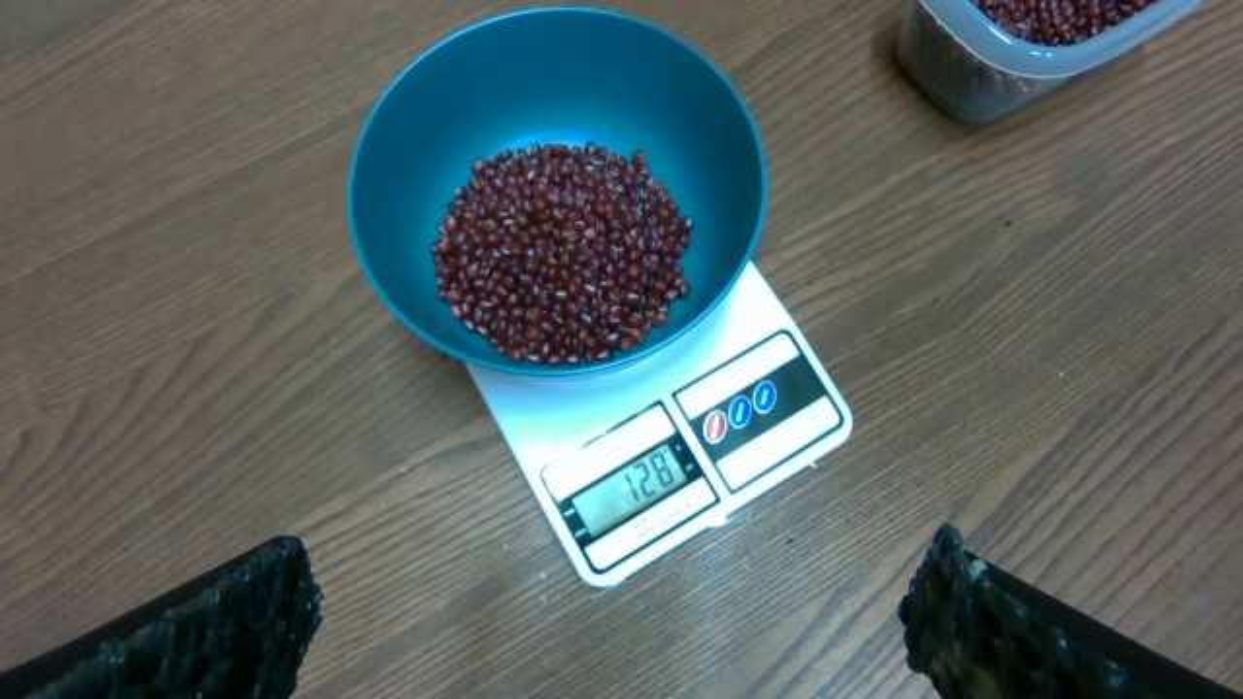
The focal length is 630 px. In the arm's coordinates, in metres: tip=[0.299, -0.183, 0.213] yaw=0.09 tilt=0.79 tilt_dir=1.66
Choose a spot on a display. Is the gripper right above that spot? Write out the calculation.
Display: at (641, 484)
Where the gripper would land: (622, 570)
Offset right in the image ~ 0.010 m
Offset up in the image ~ 0.039 m
Image right, in the arm's axes = (cos(yaw), sin(yaw)) = (cos(0.09), sin(0.09)) = (0.996, 0.090)
Image up, in the arm's axes = (-sin(yaw), cos(yaw)) = (-0.090, 0.996)
Move = offset right * image right + offset up * image up = 0.010 * (0.996, 0.090) + 0.039 * (-0.090, 0.996) = (0.006, 0.040) m
Target = tip + move = (0.299, -0.183) + (0.006, 0.040) = (0.305, -0.143) m
Distance to move = sqrt(0.006**2 + 0.040**2) = 0.040 m
Lined up (within 0.02 m)? 0.040 >= 0.02, so no
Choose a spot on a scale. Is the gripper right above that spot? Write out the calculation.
Scale: at (653, 443)
Where the gripper would land: (622, 570)
Offset right in the image ~ 0.015 m
Offset up in the image ~ 0.058 m
Image right, in the arm's axes = (cos(yaw), sin(yaw)) = (cos(0.09), sin(0.09)) = (0.996, 0.090)
Image up, in the arm's axes = (-sin(yaw), cos(yaw)) = (-0.090, 0.996)
Move = offset right * image right + offset up * image up = 0.015 * (0.996, 0.090) + 0.058 * (-0.090, 0.996) = (0.010, 0.059) m
Target = tip + move = (0.299, -0.183) + (0.010, 0.059) = (0.309, -0.124) m
Distance to move = sqrt(0.010**2 + 0.059**2) = 0.060 m
Lined up (within 0.02 m)? 0.060 >= 0.02, so no
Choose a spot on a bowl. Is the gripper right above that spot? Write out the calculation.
Bowl: at (550, 74)
Where the gripper would land: (622, 570)
Offset right in the image ~ -0.036 m
Offset up in the image ~ 0.224 m
Image right, in the arm's axes = (cos(yaw), sin(yaw)) = (cos(0.09), sin(0.09)) = (0.996, 0.090)
Image up, in the arm's axes = (-sin(yaw), cos(yaw)) = (-0.090, 0.996)
Move = offset right * image right + offset up * image up = -0.036 * (0.996, 0.090) + 0.224 * (-0.090, 0.996) = (-0.056, 0.220) m
Target = tip + move = (0.299, -0.183) + (-0.056, 0.220) = (0.243, 0.037) m
Distance to move = sqrt((-0.056)**2 + 0.220**2) = 0.227 m
Lined up (within 0.02 m)? 0.227 >= 0.02, so no
